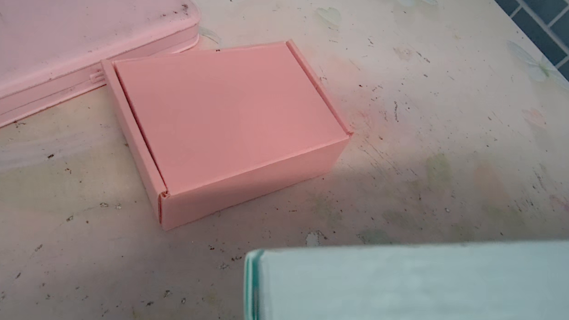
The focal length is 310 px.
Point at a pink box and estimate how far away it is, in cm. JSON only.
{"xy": [233, 126], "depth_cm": 21.0}
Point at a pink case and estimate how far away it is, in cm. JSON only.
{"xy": [1, 51], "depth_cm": 20.3}
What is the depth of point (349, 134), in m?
0.238
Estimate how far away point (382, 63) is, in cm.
37.0
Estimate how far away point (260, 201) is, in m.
0.239
